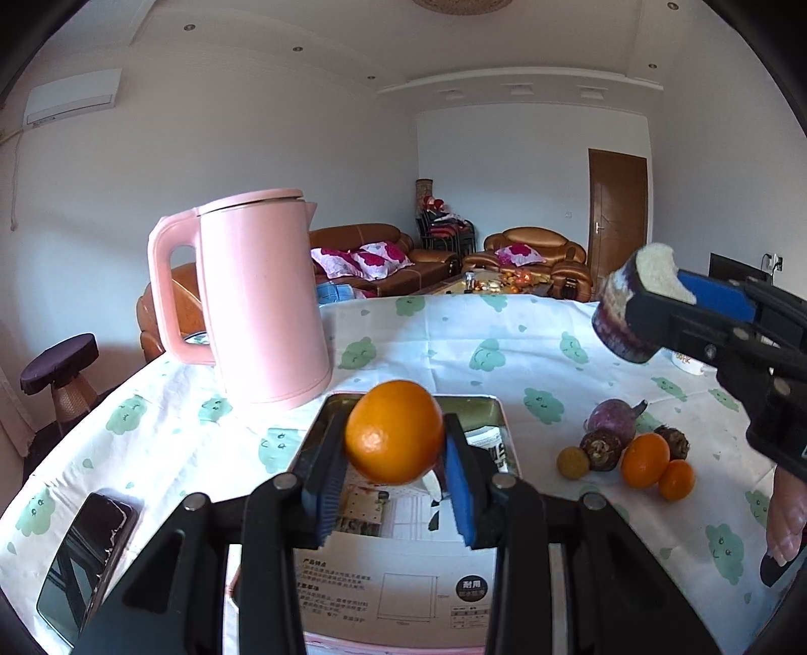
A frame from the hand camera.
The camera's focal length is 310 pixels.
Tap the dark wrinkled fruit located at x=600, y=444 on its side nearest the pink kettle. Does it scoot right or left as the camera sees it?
Right.
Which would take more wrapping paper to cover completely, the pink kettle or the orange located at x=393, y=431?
The pink kettle.
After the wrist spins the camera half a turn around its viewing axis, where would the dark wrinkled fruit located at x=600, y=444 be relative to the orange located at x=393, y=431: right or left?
Left.
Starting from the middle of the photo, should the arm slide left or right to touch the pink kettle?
Left.
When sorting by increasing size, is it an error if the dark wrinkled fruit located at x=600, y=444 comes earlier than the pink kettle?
No.
